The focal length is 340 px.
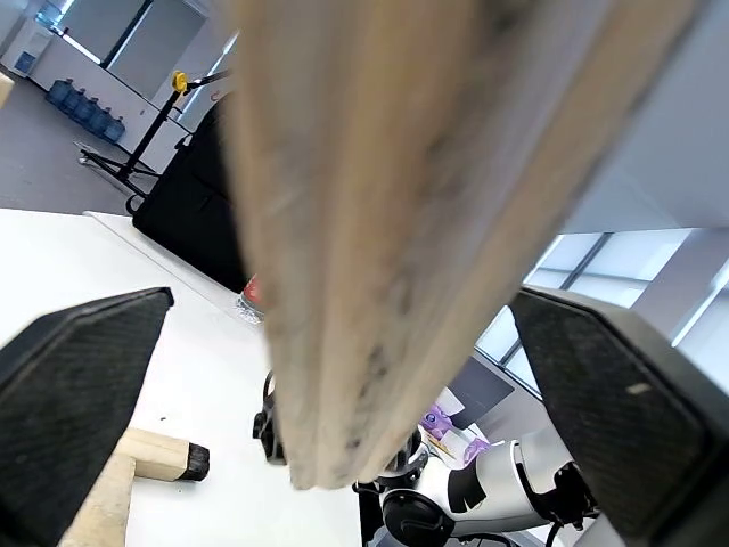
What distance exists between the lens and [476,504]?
0.348 m

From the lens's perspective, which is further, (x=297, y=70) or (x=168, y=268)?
(x=168, y=268)

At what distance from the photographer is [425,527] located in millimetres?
345

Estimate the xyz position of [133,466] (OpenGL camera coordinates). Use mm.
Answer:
(-186, -145, -279)

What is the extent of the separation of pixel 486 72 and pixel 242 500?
40.7cm

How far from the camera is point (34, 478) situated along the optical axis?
5.4 cm

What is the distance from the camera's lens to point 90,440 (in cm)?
6.6

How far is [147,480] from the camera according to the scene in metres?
0.297

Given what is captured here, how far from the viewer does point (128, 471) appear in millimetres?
273

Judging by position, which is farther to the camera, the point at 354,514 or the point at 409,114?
the point at 354,514

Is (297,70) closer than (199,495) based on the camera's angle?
Yes

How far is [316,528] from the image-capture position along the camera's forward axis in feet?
1.209

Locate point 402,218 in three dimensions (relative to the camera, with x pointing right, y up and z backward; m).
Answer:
(0.005, 0.008, -0.042)

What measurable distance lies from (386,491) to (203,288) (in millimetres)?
549

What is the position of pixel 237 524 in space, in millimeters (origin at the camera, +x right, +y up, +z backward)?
(-115, -217, -317)

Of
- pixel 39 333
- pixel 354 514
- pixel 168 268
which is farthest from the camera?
pixel 168 268

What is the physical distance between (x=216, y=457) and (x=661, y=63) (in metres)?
0.433

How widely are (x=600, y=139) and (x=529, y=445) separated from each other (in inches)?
14.90

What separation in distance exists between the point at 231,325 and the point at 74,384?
0.635m

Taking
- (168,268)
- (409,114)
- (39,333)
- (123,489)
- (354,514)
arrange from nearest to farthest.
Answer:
1. (409,114)
2. (39,333)
3. (123,489)
4. (354,514)
5. (168,268)

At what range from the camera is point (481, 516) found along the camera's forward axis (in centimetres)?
34.5

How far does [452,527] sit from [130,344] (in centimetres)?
37.9

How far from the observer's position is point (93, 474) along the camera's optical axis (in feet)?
0.223
